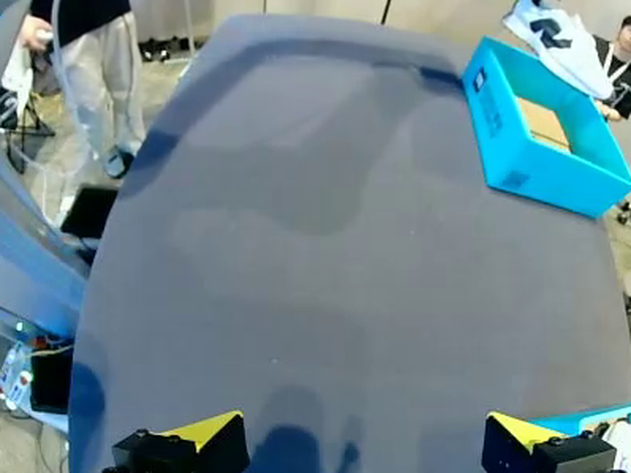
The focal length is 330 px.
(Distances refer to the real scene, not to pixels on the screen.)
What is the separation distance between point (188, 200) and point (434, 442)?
1.633ft

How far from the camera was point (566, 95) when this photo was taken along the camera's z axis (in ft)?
2.131

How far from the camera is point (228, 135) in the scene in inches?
22.39

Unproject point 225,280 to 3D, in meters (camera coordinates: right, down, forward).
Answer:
(-0.123, 0.056, 0.440)

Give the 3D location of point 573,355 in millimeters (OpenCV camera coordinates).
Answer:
(424, 181, 402)

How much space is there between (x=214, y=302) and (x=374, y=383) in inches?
9.19

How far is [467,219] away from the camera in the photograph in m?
0.510

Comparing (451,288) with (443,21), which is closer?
(451,288)

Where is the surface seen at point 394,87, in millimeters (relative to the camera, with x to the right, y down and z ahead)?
(158, -332, 667)

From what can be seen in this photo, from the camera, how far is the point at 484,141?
574 mm

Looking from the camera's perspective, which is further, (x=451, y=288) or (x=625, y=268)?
(x=625, y=268)

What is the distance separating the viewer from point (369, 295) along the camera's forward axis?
1.439 feet

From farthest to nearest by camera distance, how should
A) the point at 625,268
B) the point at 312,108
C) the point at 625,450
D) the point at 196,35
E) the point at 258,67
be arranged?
the point at 196,35 → the point at 625,268 → the point at 258,67 → the point at 312,108 → the point at 625,450

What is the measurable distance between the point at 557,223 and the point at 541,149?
0.183 metres

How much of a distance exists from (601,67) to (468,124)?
1.048 ft

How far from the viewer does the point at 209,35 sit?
6.571 ft

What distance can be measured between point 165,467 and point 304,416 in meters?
0.340

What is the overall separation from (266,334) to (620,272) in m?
2.179

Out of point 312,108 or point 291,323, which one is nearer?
point 291,323

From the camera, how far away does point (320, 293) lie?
43.6 cm

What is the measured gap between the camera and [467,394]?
375mm

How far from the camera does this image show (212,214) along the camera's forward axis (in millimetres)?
489

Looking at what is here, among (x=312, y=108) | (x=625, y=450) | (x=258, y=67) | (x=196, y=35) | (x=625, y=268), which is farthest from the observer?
(x=196, y=35)
